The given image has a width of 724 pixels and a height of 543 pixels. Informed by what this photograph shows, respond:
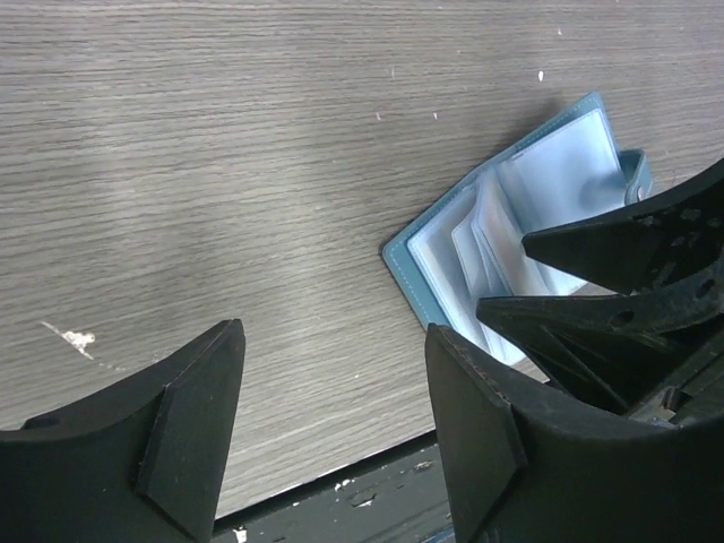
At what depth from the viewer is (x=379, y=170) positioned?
24.3cm

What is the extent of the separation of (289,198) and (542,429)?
0.17 m

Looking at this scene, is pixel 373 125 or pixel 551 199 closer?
pixel 373 125

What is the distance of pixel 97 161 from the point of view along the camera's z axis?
18.4cm

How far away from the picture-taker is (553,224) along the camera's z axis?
0.29m

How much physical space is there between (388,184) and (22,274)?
0.537ft

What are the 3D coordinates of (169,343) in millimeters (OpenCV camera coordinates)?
(-83, 31, 205)

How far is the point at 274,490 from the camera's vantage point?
23.8 centimetres

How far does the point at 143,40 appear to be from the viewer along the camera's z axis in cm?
18.6

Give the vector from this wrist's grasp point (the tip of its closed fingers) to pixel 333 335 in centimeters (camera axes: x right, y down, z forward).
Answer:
(-0.5, 1.3, 9.4)

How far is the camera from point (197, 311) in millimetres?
209

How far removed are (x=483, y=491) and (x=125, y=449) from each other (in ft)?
0.21

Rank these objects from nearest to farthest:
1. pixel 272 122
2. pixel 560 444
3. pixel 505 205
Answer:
pixel 560 444 < pixel 272 122 < pixel 505 205

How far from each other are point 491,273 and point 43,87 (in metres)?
0.22

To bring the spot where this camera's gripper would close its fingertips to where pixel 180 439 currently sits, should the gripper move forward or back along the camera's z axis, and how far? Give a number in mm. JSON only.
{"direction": "back", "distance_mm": 59}

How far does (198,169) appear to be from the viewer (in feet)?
0.66

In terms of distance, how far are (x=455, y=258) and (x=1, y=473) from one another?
0.763 ft

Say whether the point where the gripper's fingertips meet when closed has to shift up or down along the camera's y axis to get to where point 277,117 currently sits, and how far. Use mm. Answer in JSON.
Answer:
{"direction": "up", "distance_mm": 87}

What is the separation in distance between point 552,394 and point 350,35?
0.19 metres

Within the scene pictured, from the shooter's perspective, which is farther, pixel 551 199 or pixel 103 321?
pixel 551 199

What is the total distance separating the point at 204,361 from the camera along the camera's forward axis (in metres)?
0.11

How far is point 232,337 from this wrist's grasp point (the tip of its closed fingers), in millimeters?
31

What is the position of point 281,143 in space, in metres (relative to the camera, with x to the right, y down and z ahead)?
(-0.037, -0.058, 0.218)

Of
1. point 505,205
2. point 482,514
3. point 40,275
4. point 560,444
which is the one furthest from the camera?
point 505,205

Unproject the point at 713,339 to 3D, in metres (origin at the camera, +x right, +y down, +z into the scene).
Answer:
(0.112, 0.022, 0.159)

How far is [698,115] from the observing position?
1.198ft

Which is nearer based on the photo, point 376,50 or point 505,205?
point 376,50
